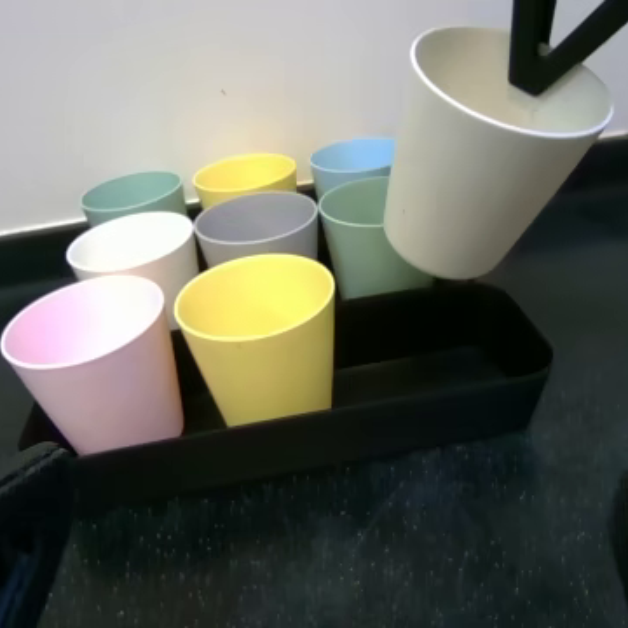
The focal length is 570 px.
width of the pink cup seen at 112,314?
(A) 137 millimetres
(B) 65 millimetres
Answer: B
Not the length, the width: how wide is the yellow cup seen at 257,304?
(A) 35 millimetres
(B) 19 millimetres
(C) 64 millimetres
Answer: C
